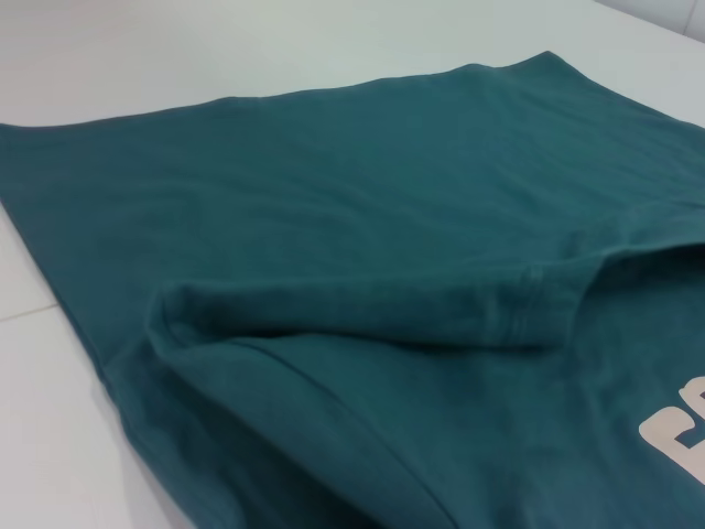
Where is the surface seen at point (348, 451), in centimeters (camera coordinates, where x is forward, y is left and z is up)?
(25.2, -0.1, -6.8)

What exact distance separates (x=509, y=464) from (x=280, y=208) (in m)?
0.204

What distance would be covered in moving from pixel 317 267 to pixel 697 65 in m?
0.598

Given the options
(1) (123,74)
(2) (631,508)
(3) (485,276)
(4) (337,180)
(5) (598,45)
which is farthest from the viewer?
(5) (598,45)

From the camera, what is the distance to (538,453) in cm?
26.8

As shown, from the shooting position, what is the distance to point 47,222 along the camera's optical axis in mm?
361

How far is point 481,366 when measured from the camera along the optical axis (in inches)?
12.03

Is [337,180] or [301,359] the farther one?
[337,180]

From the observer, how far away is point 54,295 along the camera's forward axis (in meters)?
0.318

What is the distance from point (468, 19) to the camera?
2.565 feet

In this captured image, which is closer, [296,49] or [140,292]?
[140,292]

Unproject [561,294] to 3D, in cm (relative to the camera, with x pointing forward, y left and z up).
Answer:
(32.0, -10.3, -1.2)

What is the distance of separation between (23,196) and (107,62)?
0.222m

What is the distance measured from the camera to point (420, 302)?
0.967ft

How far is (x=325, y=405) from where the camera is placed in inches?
10.46

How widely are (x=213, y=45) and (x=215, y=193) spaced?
0.268m

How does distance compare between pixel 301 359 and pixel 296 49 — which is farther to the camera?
pixel 296 49

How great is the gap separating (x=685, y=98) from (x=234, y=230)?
49.2cm

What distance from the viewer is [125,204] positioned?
384 millimetres

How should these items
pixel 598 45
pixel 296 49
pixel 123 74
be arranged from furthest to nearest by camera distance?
pixel 598 45 > pixel 296 49 > pixel 123 74

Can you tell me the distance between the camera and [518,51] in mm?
706

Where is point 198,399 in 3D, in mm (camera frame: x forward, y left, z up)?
(269, 58, -52)

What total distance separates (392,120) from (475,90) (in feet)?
0.362
